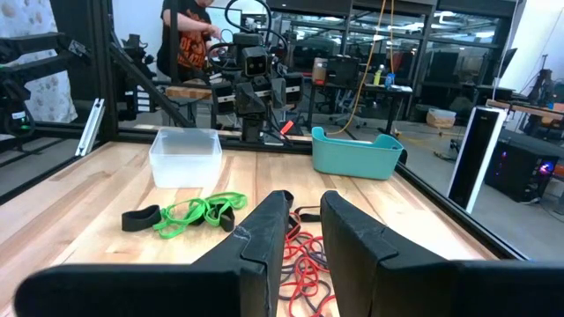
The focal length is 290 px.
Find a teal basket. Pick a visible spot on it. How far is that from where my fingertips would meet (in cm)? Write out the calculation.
Where the fingertips would meet: pixel (308, 205), depth ≈ 10.9 cm
Teal basket: pixel (347, 158), depth ≈ 62.5 cm
Forward = object depth - fingertip depth = 62.5 - 10.9 = 51.6 cm
Right of the fingertips ≈ 13.6 cm
Down from the fingertips ≈ -1.6 cm
Total distance = sqrt(forward^2 + right^2 + down^2) = sqrt(51.6^2 + 13.6^2 + (-1.6)^2) = 53.4 cm
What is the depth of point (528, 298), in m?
0.036
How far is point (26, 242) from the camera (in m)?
0.342
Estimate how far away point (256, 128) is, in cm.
75.0
